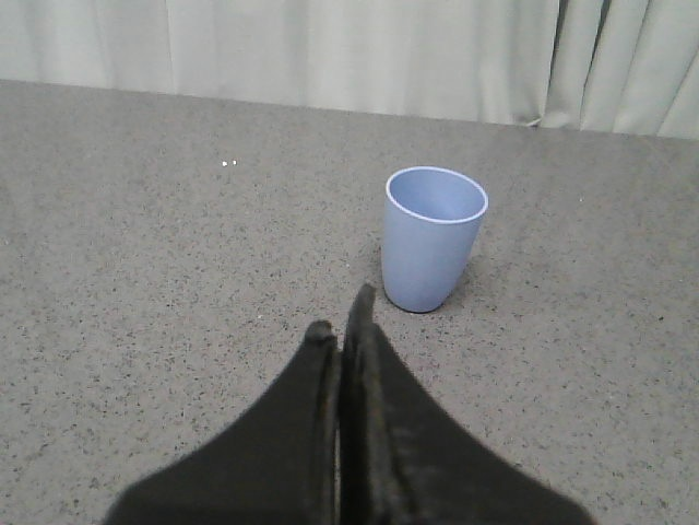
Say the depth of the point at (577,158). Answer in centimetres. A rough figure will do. The range from the camera to the point at (577,158) is 72 cm.
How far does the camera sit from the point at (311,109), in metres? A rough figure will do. From where the picture was taken, the point at (311,109) is about 0.77 m away.
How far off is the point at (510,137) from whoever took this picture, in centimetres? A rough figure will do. Measured from the camera, the point at (510,137) is 75 cm away.
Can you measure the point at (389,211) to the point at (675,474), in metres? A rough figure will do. The vector from the point at (389,211) to the point at (675,474) has a length of 0.26 m.
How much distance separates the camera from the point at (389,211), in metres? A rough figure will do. The point at (389,211) has a depth from the camera of 0.40 m.
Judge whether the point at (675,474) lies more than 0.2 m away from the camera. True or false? true
